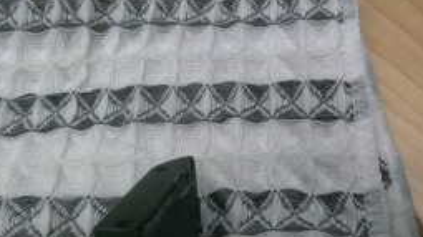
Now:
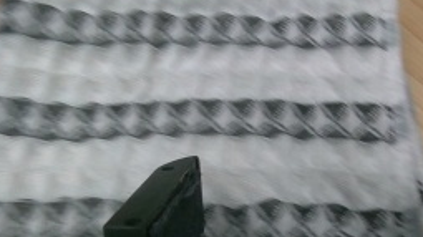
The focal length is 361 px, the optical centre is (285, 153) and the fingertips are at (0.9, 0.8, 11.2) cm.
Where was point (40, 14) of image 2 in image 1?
out of view
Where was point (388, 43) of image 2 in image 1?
[346, 16]
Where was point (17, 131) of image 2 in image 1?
out of view
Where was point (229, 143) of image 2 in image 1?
[176, 131]
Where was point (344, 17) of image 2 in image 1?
out of view
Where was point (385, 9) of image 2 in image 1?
out of view
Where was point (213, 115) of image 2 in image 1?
[159, 101]
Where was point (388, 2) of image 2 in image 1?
out of view
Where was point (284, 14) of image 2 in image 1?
out of view
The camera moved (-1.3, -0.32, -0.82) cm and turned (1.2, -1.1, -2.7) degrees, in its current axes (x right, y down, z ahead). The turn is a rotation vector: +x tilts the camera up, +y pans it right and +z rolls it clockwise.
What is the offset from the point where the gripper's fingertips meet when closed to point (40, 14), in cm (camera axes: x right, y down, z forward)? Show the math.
In image 1: out of view, so can't triangulate
Estimated depth ≈ 13.5 cm
Right of the camera ≈ -9.3 cm
Down from the camera ≈ -5.3 cm
From the fingertips = (right, down, depth) - fingertips = (-9.3, -5.3, 13.5) - (0.9, 0.8, 11.2) = (-10.2, -6.1, 2.3) cm
Between the fingers? no
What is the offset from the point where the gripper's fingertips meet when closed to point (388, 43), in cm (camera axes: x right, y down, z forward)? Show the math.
In image 1: (346, 16)
Lens distortion: small
With the camera's turn undone = (346, 16) rotated by (-1.2, 1.1, 2.7) degrees = (359, 27)
Disparity in x = 359 - 388 = -29 px
Pixels from centre = 359 - 285 = 74 px
Depth = (focal length * move right - pixels from centre * move ahead) / disparity = (361 * (-1.3) - 74 * (-0.82)) / (-29) = (-469.3 - (-60.68)) / (-29) = -408.62 / (-29) = 14.1 cm
Right of the camera = (x - centre x) * depth / focal length = (388 - 285) * 14.1 / 361 = 4.0 cm
Down from the camera = (y - centre y) * depth / focal length = (43 - 153) * 14.1 / 361 = -4.3 cm
From the fingertips = (right, down, depth) - fingertips = (4.0, -4.3, 14.1) - (0.9, 0.8, 11.2) = (3.1, -5.1, 2.9) cm
Between the fingers? no
